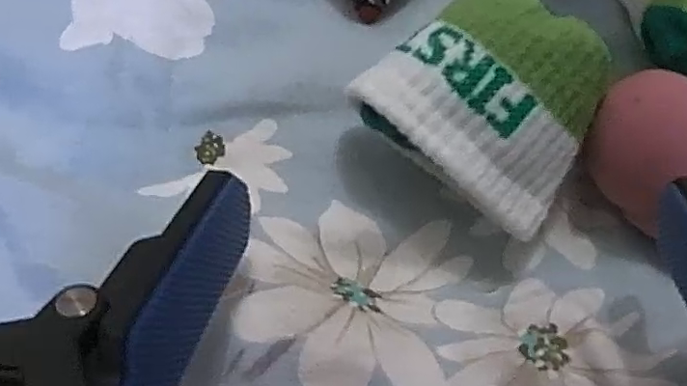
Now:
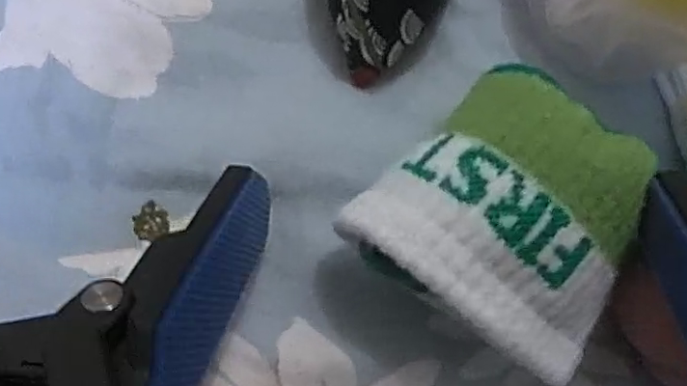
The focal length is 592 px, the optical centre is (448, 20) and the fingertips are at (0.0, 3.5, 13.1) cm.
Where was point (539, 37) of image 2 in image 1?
out of view
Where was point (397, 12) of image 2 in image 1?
out of view
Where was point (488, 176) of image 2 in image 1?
[447, 44]
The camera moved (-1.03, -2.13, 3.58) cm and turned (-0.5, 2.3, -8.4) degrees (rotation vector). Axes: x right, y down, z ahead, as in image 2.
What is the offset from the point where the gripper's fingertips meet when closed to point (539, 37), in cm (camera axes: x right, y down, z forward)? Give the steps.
Match in image 1: out of view, so can't triangulate
Estimated depth ≈ 16.2 cm
Right of the camera = (x - centre x) × depth / focal length = (539 - 448) × 16.2 / 592 = 2.5 cm
Down from the camera = (y - centre y) × depth / focal length = (37 - 20) × 16.2 / 592 = 0.5 cm
Offset = (right, down, depth) - fingertips = (2.5, 0.5, 16.2) - (0.0, 3.5, 13.1) = (2.5, -3.0, 3.1) cm
If I closed now, would that point be between the fingertips? no
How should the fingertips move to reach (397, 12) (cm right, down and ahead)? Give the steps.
Match in image 1: out of view, so can't triangulate
Estimated depth ≈ 13.8 cm
Right of the camera = (x - centre x) × depth / focal length = (397 - 448) × 13.8 / 592 = -1.2 cm
Down from the camera = (y - centre y) × depth / focal length = (12 - 20) × 13.8 / 592 = -0.2 cm
Offset = (right, down, depth) - fingertips = (-1.2, -0.2, 13.8) - (0.0, 3.5, 13.1) = (-1.2, -3.7, 0.7) cm
If I closed now, would that point be between the fingertips? no
